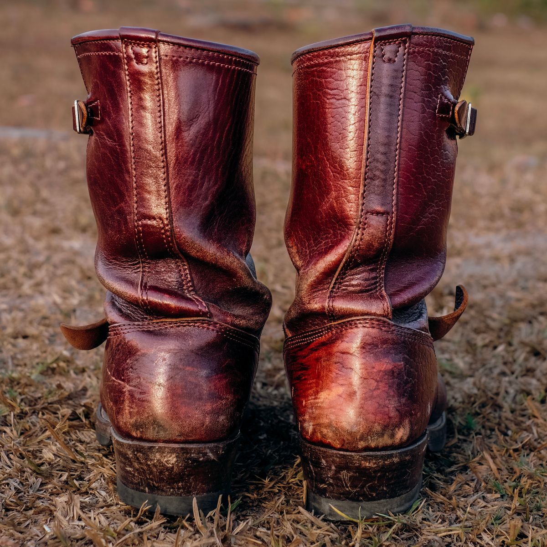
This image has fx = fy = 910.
Question: Determine the length of the burgundy leather boot at <372, 258>. A rough figure will do.
Answer: approx. 29 cm

Question: Where along the depth axis is the burgundy leather boot at <372, 258>, counting from the camera? A rough figure will do.
Answer: approx. 55 cm

Question: From where this photo was taken, how far away is the metal buckle at <467, 122>? A rough figure will do.
Answer: approx. 54 cm

